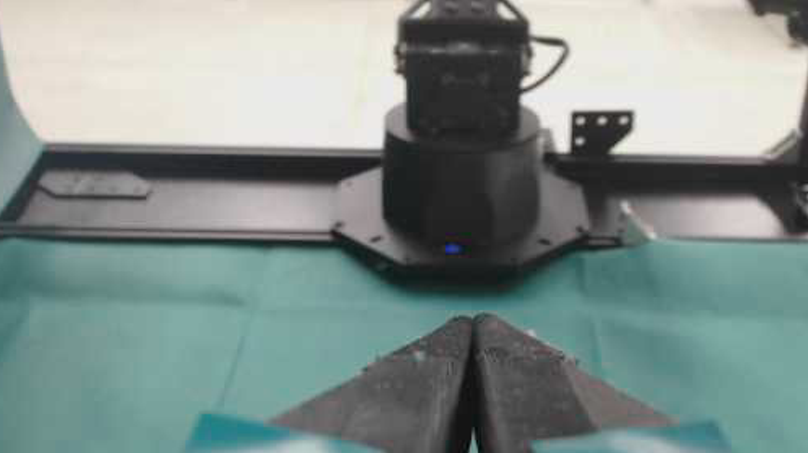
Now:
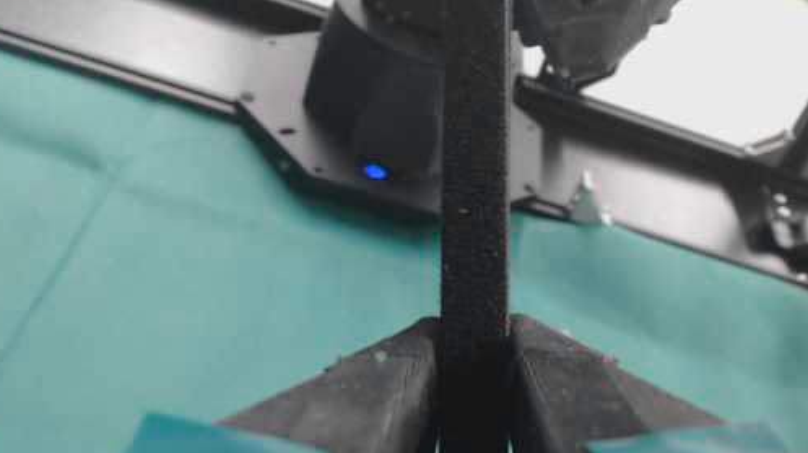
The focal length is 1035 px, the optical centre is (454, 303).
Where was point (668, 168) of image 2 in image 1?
[702, 189]
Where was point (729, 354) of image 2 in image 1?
[785, 311]
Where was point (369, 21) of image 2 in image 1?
[418, 137]
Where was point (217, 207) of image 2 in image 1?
[336, 307]
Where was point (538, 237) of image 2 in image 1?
[598, 264]
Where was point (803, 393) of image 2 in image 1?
out of view
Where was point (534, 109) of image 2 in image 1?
[573, 175]
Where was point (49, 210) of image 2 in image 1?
[212, 339]
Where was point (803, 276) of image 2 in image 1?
out of view
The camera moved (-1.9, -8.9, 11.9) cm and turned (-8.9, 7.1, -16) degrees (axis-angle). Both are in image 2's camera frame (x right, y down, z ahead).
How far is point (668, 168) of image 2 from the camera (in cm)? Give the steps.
Match in image 1: (702, 189)
Lens distortion: small
Corrected for the turn = (702, 189) rotated by (8.9, -7.1, 16) degrees = (619, 85)
Disparity in y = 85 − 168 = -83 px
Pixels from centre = 85 − 303 = -218 px
Depth = (focal length × move down − pixels from centre × move ahead) ÷ disparity = (1035 × (-8.9) − (-218) × 11.9) ÷ (-83) = (-9211.5 − (-2594.2)) ÷ (-83) = -6617.3 ÷ (-83) = 79.7 cm
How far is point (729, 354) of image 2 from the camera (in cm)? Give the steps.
Match in image 1: (785, 311)
Lens distortion: small
Corrected for the turn = (785, 311) rotated by (8.9, -7.1, 16) degrees = (658, 225)
Disparity in y = 225 − 354 = -129 px
Pixels from centre = 225 − 303 = -78 px
Depth = (focal length × move down − pixels from centre × move ahead) ÷ disparity = (1035 × (-8.9) − (-78) × 11.9) ÷ (-129) = (-9211.5 − (-928.2)) ÷ (-129) = -8283.3 ÷ (-129) = 64.2 cm
